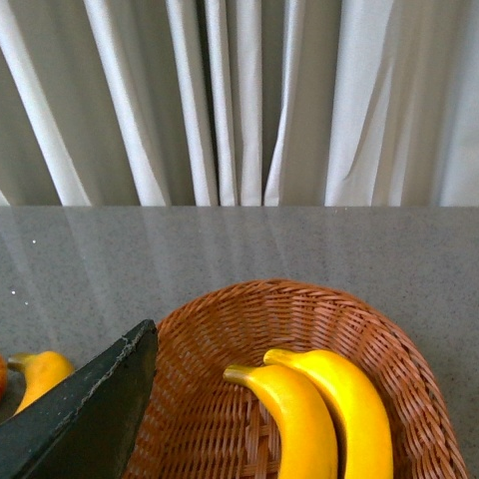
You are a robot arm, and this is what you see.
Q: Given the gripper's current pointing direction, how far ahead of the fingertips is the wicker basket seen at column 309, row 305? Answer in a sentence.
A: Along the gripper's pointing direction, the wicker basket seen at column 309, row 305 lies ahead of the fingertips by 0.217 meters.
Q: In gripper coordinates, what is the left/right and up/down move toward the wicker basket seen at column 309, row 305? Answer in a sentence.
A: The in-plane displacement from the gripper axis to the wicker basket seen at column 309, row 305 amounts to 0.010 meters right and 0.166 meters down.
